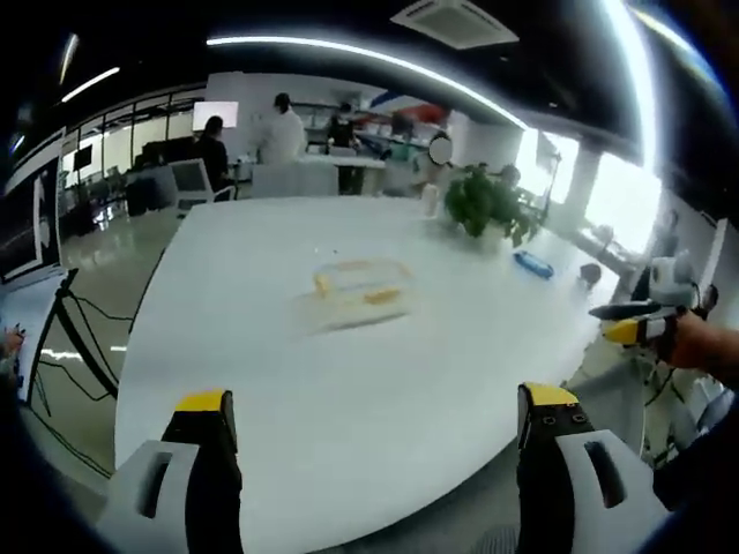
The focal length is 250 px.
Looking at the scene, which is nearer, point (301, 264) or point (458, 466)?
point (458, 466)

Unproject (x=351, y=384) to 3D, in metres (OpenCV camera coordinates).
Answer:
(-0.036, 0.153, 0.325)

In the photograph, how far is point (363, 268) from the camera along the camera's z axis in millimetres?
598

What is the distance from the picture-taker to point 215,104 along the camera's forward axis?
1753 millimetres

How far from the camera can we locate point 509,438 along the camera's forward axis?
10.24 inches

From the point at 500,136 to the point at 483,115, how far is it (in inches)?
27.05

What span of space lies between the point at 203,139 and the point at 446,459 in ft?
8.61

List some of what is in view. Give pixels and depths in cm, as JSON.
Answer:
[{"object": "white table", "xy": [346, 394], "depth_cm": 31.0}]

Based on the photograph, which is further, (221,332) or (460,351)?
(460,351)

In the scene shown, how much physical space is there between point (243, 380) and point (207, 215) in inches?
31.64

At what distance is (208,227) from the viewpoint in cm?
68.7

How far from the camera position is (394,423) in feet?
0.92

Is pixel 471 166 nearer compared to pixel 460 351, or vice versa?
pixel 460 351

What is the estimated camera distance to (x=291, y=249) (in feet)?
2.08

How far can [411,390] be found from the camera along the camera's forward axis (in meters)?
0.33

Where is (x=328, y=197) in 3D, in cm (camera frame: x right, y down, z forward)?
(-24.2, -40.0, 117.3)

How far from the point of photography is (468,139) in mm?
5454

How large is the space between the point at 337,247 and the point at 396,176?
8.523 ft
